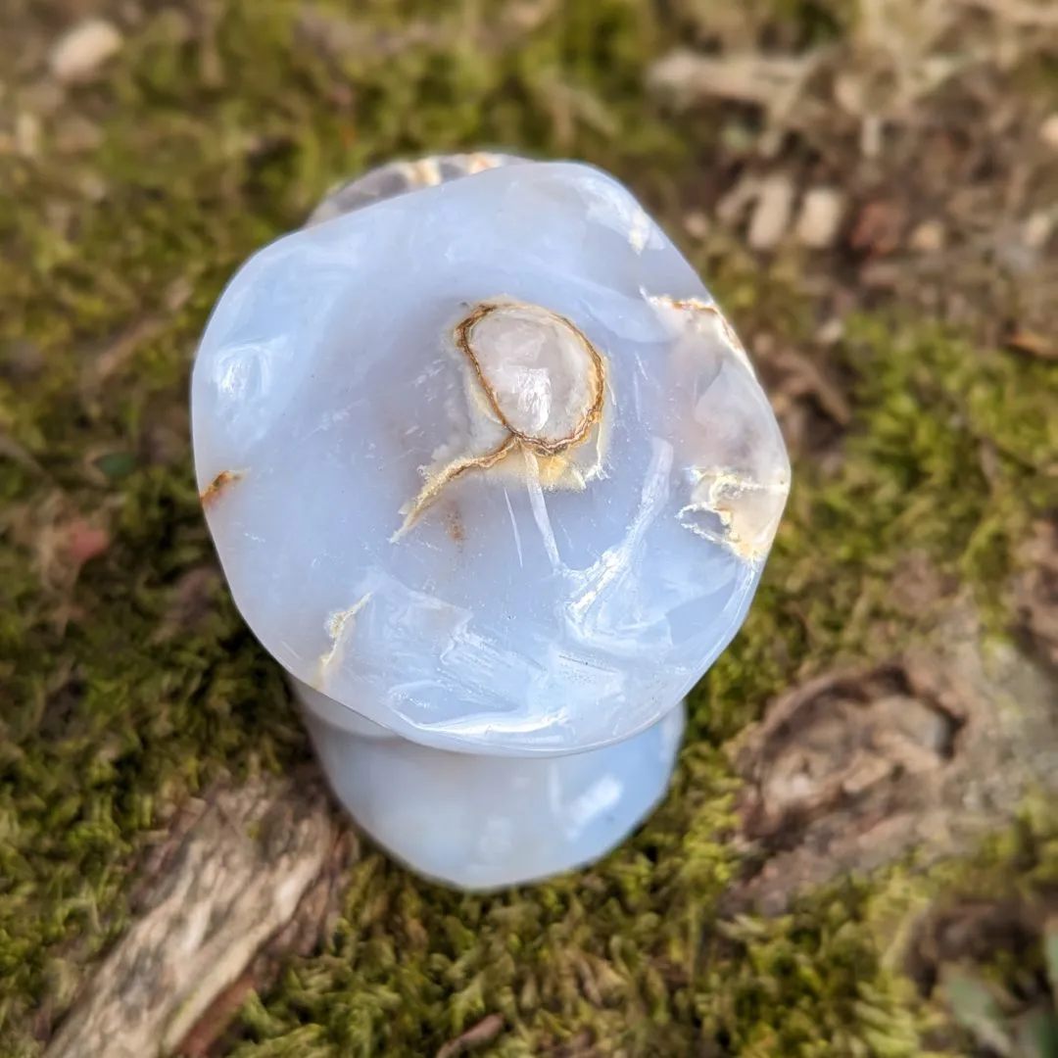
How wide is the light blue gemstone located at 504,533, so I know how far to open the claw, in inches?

1.8 inches

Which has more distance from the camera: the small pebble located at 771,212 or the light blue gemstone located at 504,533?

the small pebble

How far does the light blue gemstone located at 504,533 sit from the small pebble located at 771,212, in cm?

7.9 centimeters

